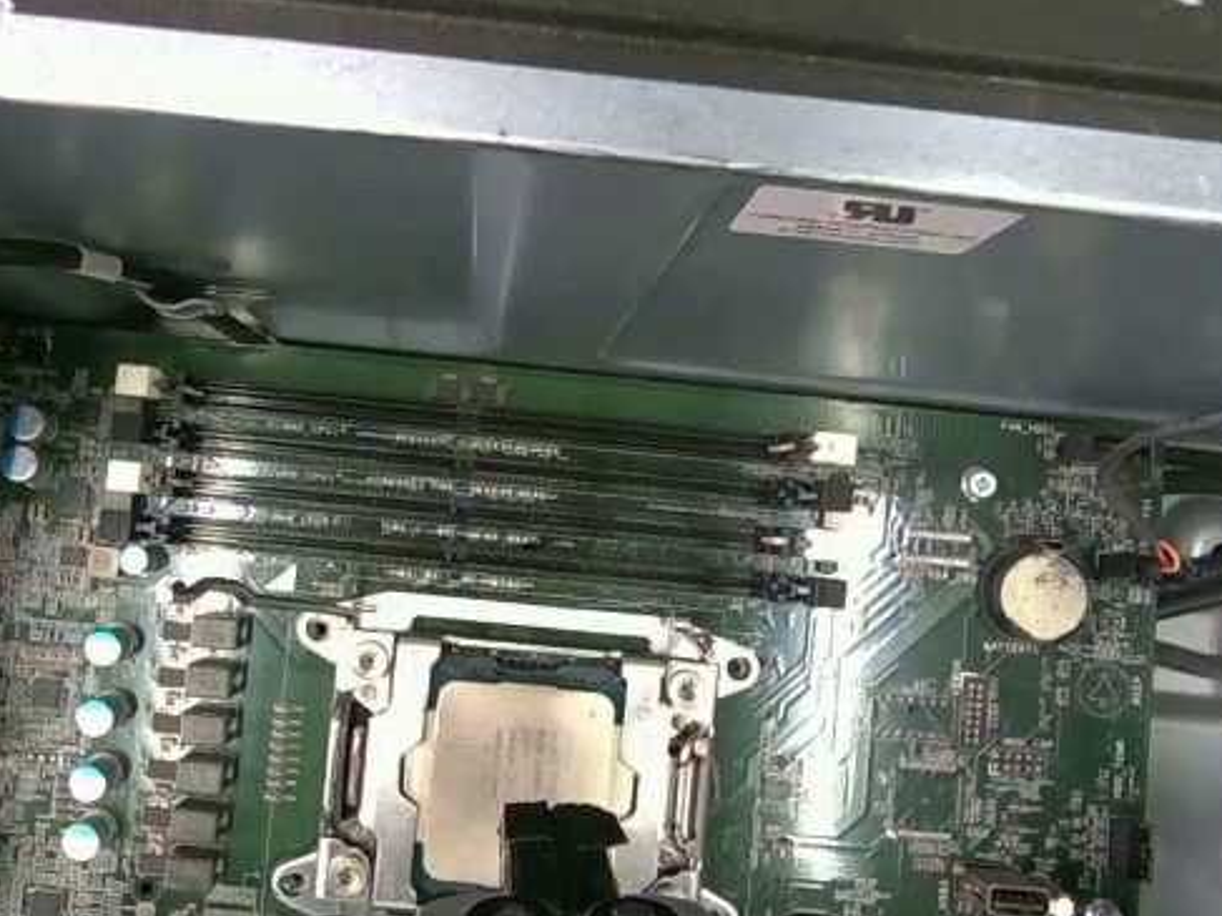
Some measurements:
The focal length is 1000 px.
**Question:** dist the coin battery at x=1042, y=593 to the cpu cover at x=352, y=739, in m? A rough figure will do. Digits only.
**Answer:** 0.16

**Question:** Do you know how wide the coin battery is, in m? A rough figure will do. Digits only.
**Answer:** 0.02

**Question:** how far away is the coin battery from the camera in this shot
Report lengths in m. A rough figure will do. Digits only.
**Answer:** 0.22

